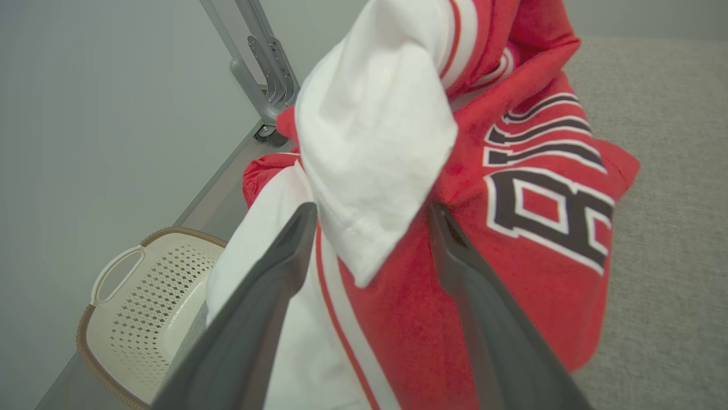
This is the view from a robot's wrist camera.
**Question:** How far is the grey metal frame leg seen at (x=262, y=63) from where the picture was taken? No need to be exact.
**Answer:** 781 mm

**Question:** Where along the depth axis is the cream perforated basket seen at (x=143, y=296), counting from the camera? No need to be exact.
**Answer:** 515 mm

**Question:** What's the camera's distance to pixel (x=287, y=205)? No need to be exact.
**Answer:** 156 mm

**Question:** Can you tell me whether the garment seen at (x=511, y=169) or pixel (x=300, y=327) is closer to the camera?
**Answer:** The garment seen at (x=511, y=169)

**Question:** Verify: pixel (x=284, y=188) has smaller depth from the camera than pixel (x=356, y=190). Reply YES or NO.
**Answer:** NO

